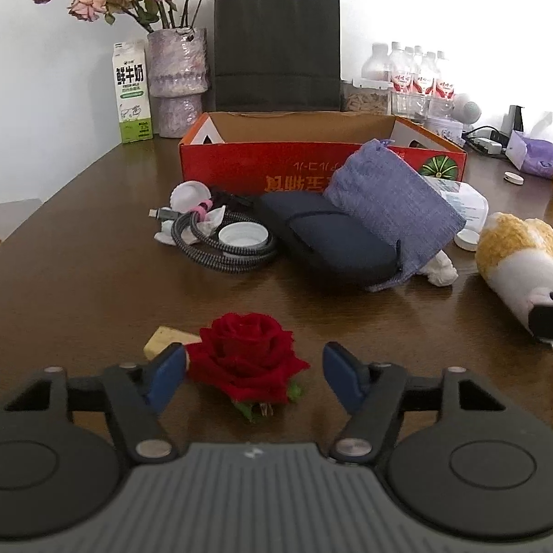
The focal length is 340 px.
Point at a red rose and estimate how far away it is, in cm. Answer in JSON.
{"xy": [246, 355], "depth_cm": 15.9}
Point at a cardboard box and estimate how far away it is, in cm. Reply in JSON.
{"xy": [241, 153], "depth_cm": 33.4}
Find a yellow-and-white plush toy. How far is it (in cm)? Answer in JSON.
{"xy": [520, 257], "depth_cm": 19.2}
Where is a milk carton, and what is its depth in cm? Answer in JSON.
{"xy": [129, 56], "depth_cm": 59.5}
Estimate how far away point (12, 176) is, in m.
0.832
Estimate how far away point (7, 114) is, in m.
0.724
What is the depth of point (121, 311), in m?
0.233
